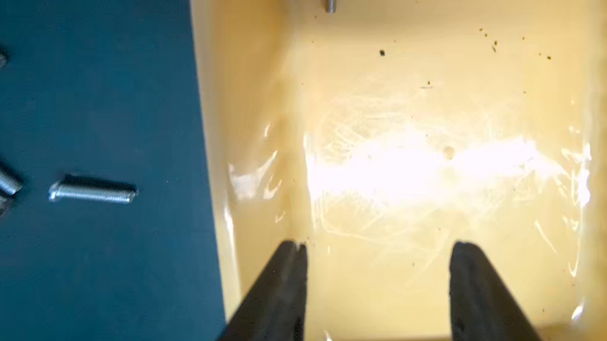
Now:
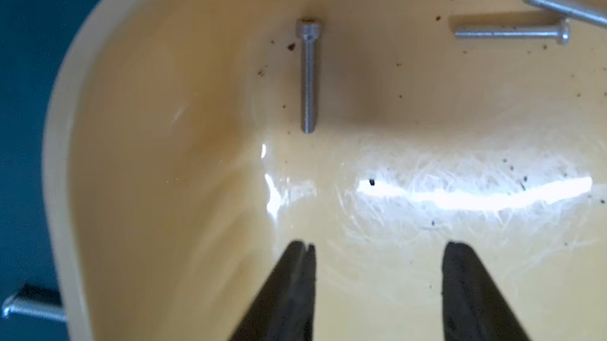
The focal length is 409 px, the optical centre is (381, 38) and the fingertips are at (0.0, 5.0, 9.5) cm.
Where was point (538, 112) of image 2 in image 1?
out of view
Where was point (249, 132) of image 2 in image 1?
[286, 16]
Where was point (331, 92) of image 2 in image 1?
out of view
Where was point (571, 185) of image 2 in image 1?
[526, 47]
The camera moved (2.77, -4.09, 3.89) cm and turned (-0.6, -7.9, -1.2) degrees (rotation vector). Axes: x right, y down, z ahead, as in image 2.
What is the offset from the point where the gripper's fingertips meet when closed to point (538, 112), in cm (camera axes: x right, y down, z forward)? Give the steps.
Match in image 1: out of view, so can't triangulate
Depth by eye ≈ 12.7 cm
Right of the camera = (x - centre x) × depth / focal length = (538 - 381) × 12.7 / 409 = 4.9 cm
Down from the camera = (y - centre y) × depth / focal length = (112 - 38) × 12.7 / 409 = 2.3 cm
Offset = (right, down, depth) - fingertips = (4.9, 2.3, 12.7) - (0.0, 5.0, 9.5) = (4.9, -2.7, 3.2) cm
Would closing now pinch that exact spot? no
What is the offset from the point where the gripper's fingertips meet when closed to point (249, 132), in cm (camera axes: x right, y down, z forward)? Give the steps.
Match in image 1: (286, 16)
Lens distortion: small
Corrected for the turn = (286, 16) rotated by (0.6, 7.9, 1.2) degrees = (344, 11)
Shift in y = 11 - 132 = -121 px
Pixels from centre = 11 - 38 = -27 px
Depth = (focal length × move down - pixels from centre × move ahead) / shift = (409 × (-4.09) - (-27) × 3.89) / (-121) = (-1672.81 - (-105.03)) / (-121) = -1567.78 / (-121) = 13.0 cm
Right of the camera ≈ -4.2 cm
Down from the camera ≈ 2.8 cm
Offset = (right, down, depth) - fingertips = (-4.2, 2.8, 13.0) - (0.0, 5.0, 9.5) = (-4.2, -2.2, 3.5) cm
Would closing now pinch that exact spot? no
